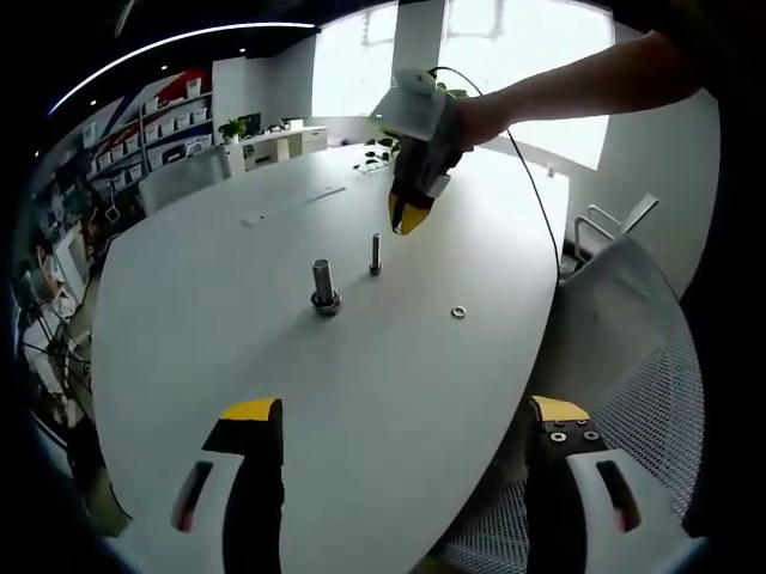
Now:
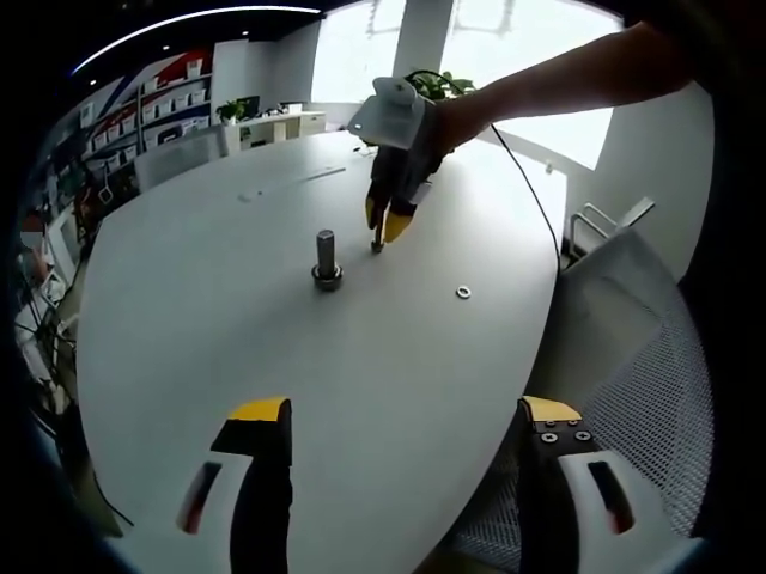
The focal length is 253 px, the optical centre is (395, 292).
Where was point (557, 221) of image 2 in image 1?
[558, 228]
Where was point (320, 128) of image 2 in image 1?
[322, 143]
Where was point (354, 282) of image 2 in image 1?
[353, 306]
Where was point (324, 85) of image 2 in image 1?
[324, 100]
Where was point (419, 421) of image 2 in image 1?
[412, 439]
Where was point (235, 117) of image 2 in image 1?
[237, 135]
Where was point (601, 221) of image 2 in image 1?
[605, 223]
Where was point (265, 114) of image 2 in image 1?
[267, 131]
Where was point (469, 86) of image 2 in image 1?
[464, 96]
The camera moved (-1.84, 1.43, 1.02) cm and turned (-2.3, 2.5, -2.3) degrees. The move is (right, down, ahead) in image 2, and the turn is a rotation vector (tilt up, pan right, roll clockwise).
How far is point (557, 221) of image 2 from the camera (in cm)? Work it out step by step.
Match in image 1: (558, 228)
Lens distortion: too large to triangulate
Depth by eye ~ 57.7 cm
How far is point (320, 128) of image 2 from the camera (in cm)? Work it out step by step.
Match in image 1: (322, 143)
Lens distortion: too large to triangulate
Depth by eye ~ 238.1 cm
